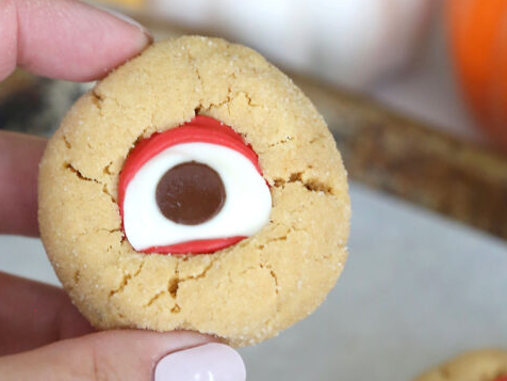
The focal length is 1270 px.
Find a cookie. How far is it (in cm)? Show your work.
Position in the image: (194, 196)
Opposite edges: (45, 152), (345, 241)
Apparent size = √((345 - 45)² + (241 - 152)²) = 313 px
True size ≈ 5.6 cm
Depth = focal length · true size / apparent size = 1270 · 5.6 / 313 = 22.7 cm
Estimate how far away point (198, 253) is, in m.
0.23
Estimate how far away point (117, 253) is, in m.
0.23
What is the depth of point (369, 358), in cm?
33.0
